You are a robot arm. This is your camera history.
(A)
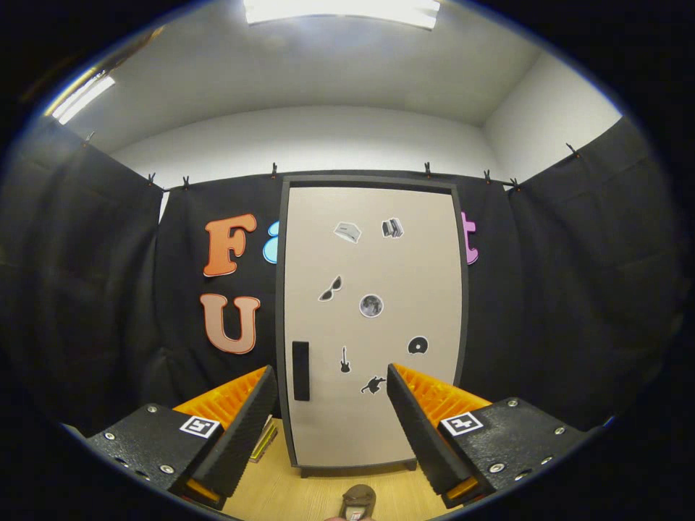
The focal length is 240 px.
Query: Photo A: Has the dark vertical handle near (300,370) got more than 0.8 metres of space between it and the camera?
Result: No
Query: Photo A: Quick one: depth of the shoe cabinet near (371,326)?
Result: The shoe cabinet near (371,326) sits about 0.383 metres away.
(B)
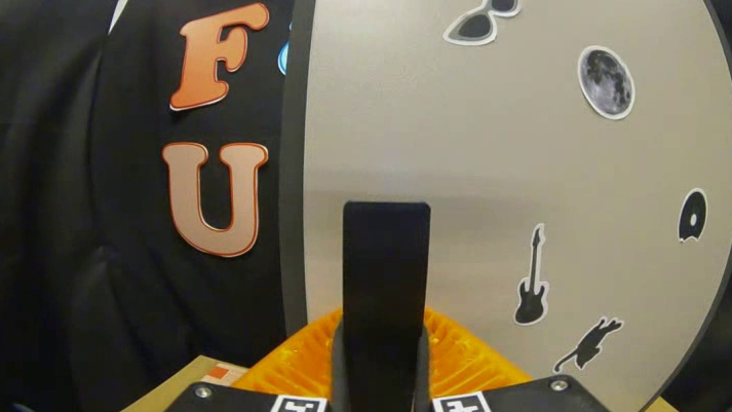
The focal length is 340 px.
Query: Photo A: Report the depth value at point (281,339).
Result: Roughly 0.371 metres.
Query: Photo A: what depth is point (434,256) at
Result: About 0.415 metres from the camera.
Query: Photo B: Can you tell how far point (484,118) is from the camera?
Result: About 0.138 metres.
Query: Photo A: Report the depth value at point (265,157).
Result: Somewhere near 1.380 metres.
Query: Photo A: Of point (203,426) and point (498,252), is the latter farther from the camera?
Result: Yes
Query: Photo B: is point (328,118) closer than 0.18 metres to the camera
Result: Yes
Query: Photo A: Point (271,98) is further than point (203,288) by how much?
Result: Point (271,98) is 0.583 metres farther back.
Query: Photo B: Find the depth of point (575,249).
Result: Maybe 0.144 metres.
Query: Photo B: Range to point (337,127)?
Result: Around 0.142 metres.
